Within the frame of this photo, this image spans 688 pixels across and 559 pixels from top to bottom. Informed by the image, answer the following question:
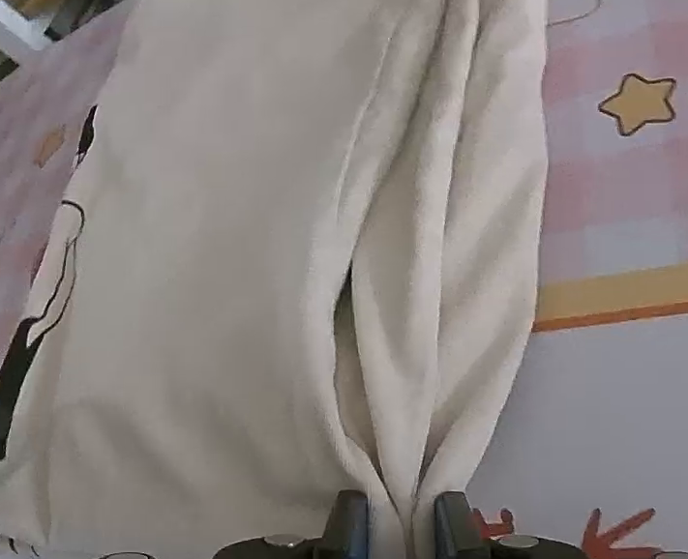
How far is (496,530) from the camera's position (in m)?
0.17

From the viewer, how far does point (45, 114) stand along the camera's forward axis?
522mm

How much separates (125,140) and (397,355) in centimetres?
18.5

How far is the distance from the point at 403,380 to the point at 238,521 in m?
0.06

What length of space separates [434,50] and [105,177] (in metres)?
0.16

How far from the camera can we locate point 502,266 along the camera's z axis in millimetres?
177

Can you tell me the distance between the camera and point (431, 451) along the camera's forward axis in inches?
6.41

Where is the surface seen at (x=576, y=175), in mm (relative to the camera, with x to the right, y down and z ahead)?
(69, -32, 208)

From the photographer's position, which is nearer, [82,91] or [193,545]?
[193,545]

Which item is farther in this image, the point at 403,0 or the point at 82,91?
the point at 82,91

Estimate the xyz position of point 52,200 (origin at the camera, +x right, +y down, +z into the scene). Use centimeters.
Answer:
(-18.2, -5.1, 42.6)

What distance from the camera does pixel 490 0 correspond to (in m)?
0.24

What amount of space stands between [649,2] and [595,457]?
162 mm

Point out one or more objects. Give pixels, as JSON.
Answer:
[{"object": "shirt", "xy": [275, 197]}]

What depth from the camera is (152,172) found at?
0.27 meters

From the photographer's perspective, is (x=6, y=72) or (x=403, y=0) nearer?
(x=403, y=0)

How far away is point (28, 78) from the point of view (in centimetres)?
60.9

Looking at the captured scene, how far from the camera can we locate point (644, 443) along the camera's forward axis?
159 millimetres
